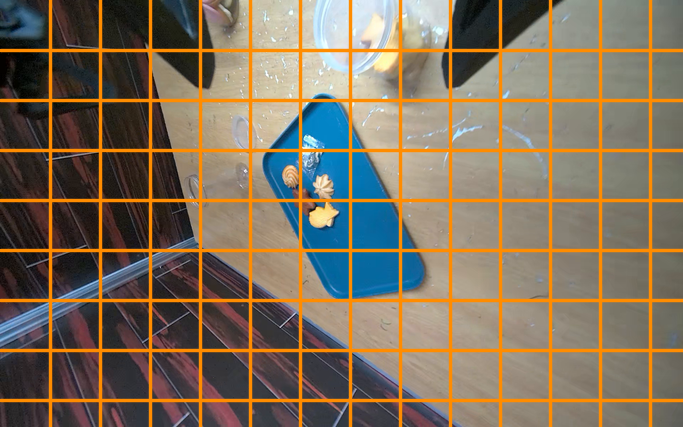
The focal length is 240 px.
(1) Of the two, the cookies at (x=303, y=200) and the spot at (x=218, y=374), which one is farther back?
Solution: The spot at (x=218, y=374)
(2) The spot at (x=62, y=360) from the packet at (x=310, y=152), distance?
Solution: 28.3 in
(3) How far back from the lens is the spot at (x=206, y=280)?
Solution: 29.9 in
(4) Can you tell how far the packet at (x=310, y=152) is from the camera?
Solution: 15.5 in
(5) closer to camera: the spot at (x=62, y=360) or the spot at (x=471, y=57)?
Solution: The spot at (x=471, y=57)
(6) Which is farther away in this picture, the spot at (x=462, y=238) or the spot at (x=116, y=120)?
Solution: The spot at (x=116, y=120)
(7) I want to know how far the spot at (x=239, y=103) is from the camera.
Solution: 19.0 in
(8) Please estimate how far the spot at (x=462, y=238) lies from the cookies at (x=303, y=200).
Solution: 10.2 in
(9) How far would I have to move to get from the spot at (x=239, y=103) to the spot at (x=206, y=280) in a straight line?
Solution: 21.2 in
